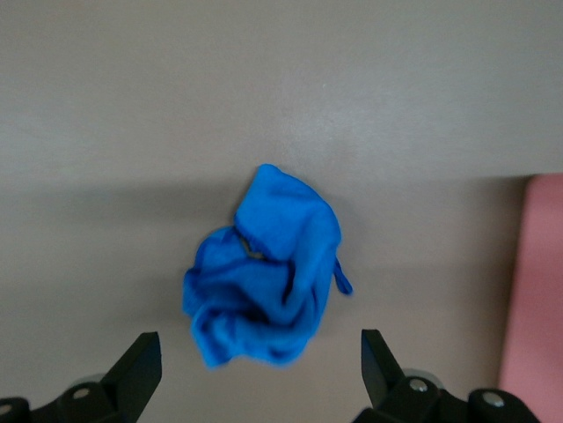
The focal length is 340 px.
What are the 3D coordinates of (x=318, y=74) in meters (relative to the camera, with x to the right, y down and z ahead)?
(0.025, -0.100, 0.245)

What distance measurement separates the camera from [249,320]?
9.20 inches

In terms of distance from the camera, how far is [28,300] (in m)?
0.267

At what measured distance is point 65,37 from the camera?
0.238 m

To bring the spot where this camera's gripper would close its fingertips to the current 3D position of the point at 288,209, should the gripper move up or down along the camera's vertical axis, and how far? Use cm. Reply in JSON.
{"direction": "up", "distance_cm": 6.2}

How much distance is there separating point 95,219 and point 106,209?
1.2 centimetres

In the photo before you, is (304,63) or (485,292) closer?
(304,63)

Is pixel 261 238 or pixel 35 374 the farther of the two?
pixel 35 374

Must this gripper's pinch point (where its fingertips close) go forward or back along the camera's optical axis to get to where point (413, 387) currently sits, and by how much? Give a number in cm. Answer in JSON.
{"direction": "back", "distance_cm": 6.1}

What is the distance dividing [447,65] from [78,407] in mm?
283

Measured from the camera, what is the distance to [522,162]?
0.842ft

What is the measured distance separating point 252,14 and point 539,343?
1.026ft

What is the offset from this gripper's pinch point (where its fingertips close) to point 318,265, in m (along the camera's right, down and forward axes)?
(0.035, -0.024, 0.070)

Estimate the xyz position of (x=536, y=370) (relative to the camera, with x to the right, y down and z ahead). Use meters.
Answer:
(0.185, 0.115, 0.247)

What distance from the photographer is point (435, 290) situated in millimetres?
271

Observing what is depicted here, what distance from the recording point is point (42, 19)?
0.237 m

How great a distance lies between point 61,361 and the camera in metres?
0.275

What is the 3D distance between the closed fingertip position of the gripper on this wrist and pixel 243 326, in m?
0.069

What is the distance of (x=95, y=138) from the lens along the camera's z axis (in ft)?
0.819

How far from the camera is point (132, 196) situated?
0.256 meters

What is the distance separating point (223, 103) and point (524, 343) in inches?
11.46

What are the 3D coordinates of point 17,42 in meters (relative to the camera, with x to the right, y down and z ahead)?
(-0.188, -0.120, 0.239)

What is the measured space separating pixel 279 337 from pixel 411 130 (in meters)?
0.176
